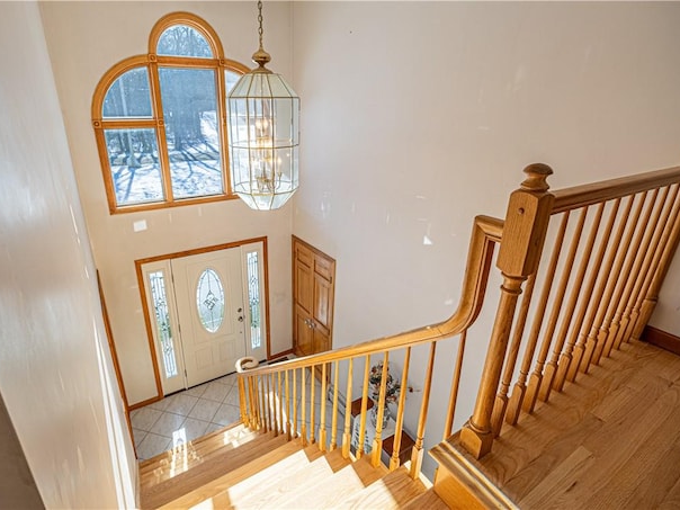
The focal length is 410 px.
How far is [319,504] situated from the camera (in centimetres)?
181

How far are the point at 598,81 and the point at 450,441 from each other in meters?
2.12

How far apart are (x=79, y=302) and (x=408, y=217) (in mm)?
2645

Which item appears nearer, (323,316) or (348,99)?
(348,99)

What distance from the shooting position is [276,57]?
484 centimetres

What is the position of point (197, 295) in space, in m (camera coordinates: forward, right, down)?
(5.36, -1.87, 0.53)

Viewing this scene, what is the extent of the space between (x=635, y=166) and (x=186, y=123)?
4184 millimetres

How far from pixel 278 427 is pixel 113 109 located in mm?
3598

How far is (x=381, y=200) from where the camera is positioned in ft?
13.1

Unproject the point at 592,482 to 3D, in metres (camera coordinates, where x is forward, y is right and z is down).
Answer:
(1.34, 0.81, 0.73)

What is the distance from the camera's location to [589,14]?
2.29 meters

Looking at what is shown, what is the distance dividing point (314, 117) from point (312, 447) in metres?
3.49

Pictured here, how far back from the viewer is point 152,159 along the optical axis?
4526 millimetres

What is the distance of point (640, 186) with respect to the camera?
138 cm

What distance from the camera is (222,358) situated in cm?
582

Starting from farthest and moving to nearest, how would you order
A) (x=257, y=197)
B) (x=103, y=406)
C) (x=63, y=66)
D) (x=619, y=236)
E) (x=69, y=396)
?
(x=63, y=66)
(x=257, y=197)
(x=103, y=406)
(x=619, y=236)
(x=69, y=396)

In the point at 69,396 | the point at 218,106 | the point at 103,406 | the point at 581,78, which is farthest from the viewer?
the point at 218,106

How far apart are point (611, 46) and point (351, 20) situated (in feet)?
7.96

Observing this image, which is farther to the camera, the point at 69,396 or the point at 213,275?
the point at 213,275

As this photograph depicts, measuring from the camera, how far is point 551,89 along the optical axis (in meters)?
2.53

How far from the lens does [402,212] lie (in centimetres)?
377

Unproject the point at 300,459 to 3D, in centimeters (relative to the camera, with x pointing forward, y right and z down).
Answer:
(281, -28, 140)

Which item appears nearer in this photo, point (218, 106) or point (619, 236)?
point (619, 236)
